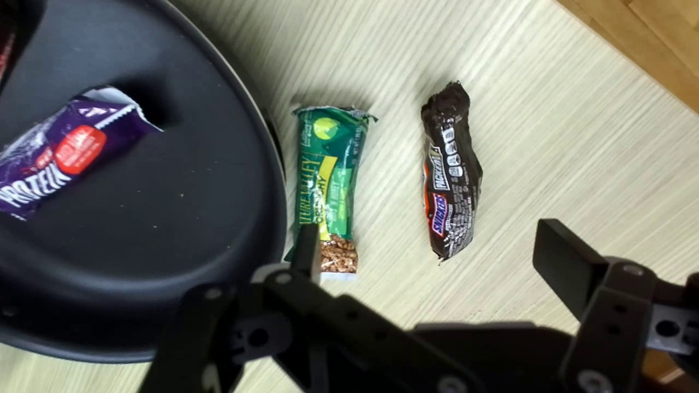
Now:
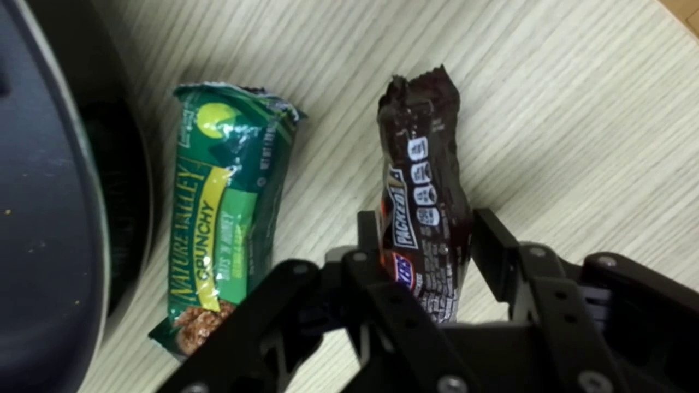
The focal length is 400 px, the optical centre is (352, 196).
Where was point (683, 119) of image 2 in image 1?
[606, 93]
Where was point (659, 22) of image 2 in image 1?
[588, 37]
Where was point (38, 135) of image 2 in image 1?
[205, 145]
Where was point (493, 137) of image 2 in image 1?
[490, 116]
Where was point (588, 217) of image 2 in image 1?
[552, 157]
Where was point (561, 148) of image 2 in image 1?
[533, 118]
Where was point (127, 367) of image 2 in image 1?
hidden
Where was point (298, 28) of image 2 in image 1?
[365, 63]
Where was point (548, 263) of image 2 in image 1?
on the gripper
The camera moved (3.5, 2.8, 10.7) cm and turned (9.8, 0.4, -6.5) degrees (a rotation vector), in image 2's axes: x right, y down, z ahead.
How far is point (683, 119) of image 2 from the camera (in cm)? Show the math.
Same point in image 1: (606, 93)
Lens distortion: small
With the camera's turn undone = (606, 93) rotated by (-9.8, -0.4, 6.5) degrees = (602, 192)
Shift in x = 602 - 683 = -81 px
Pixels from centre = 602 - 352 = 250 px
Depth = (focal length * move right - pixels from centre * move ahead) / shift = (400 * 3.5 - 250 * 10.7) / (-81) = (1400 - 2675) / (-81) = -1275 / (-81) = 15.7 cm
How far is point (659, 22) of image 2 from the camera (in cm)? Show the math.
Same point in image 1: (588, 37)
Lens distortion: small
With the camera's turn undone = (588, 37) rotated by (-9.8, -0.4, 6.5) degrees = (586, 138)
Shift in y = 138 - 22 = 116 px
Pixels from centre = 138 - 196 = -58 px
Depth = (focal length * move down - pixels from centre * move ahead) / shift = (400 * 2.8 - (-58) * 10.7) / 116 = (1120 - (-620.6)) / 116 = 1740.6 / 116 = 15.0 cm
